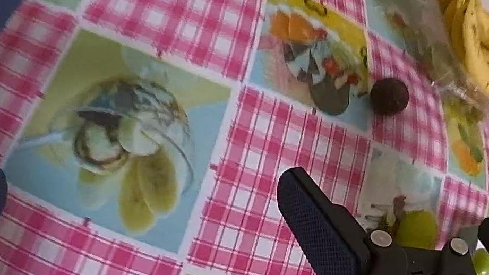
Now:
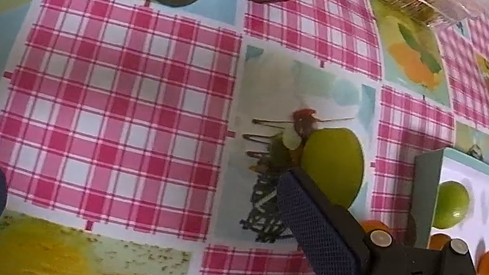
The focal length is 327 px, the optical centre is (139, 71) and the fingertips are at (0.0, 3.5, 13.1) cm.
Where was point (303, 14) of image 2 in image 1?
[405, 121]
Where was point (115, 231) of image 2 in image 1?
out of view
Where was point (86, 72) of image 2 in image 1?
[274, 167]
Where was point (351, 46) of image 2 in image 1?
[431, 146]
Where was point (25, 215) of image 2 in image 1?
out of view
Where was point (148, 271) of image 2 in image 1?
out of view
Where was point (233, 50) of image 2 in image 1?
[365, 152]
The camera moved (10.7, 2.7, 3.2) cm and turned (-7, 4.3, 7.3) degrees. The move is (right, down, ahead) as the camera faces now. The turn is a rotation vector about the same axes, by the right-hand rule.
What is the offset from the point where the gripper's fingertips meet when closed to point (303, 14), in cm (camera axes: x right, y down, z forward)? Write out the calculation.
Match in image 1: (405, 121)
Lens distortion: too large to triangulate
Estimated depth ≈ 20.3 cm
Right of the camera ≈ 11.4 cm
Down from the camera ≈ -4.0 cm
From the fingertips = (right, down, depth) - fingertips = (11.4, -4.0, 20.3) - (0.0, 3.5, 13.1) = (11.4, -7.5, 7.2) cm
Between the fingers? no
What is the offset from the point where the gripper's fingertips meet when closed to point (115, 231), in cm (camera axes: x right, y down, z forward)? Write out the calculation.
Match in image 1: out of view, so can't triangulate
Estimated depth ≈ 14.7 cm
Right of the camera ≈ -1.2 cm
Down from the camera ≈ 7.9 cm
From the fingertips = (right, down, depth) - fingertips = (-1.2, 7.9, 14.7) - (0.0, 3.5, 13.1) = (-1.2, 4.4, 1.6) cm
Between the fingers? no
